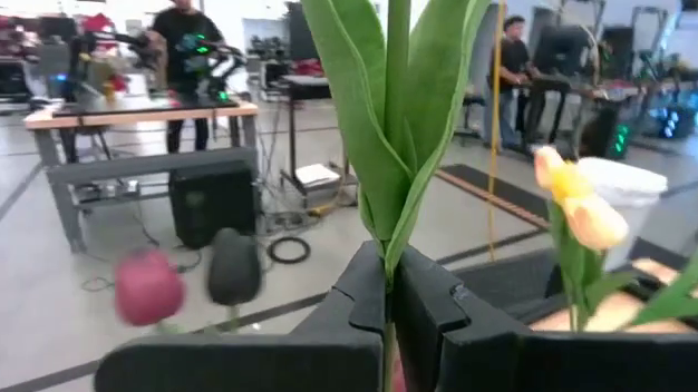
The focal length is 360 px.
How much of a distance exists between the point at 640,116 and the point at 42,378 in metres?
5.833

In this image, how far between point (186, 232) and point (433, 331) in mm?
2491

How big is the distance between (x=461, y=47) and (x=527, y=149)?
4615 mm

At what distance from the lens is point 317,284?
2049 millimetres

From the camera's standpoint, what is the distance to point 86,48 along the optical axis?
223.8 cm

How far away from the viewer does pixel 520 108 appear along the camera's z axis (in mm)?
4373

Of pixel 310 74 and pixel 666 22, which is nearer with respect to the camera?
pixel 310 74

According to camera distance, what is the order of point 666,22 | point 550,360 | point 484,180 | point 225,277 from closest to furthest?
point 550,360, point 225,277, point 484,180, point 666,22

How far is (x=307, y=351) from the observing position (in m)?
0.034

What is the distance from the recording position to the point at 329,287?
2.021 metres

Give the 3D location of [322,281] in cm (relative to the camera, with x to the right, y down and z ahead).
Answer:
(-15.1, 49.1, 207.2)

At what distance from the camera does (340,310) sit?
65mm

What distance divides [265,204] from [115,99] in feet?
4.090

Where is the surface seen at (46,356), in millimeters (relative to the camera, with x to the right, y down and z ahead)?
(-1301, 693, 1529)

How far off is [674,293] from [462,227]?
2.434m

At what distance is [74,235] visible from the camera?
2.276 m

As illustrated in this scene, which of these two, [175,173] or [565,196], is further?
[175,173]

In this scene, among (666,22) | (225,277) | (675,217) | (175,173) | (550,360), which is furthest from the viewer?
(666,22)

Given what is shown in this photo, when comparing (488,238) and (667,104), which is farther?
(667,104)

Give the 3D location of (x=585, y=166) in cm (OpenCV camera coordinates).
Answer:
(144.3, -18.0, 218.2)

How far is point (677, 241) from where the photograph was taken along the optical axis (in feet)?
8.208

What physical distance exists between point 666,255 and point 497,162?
200.7cm

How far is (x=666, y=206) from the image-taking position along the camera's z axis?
9.893 ft
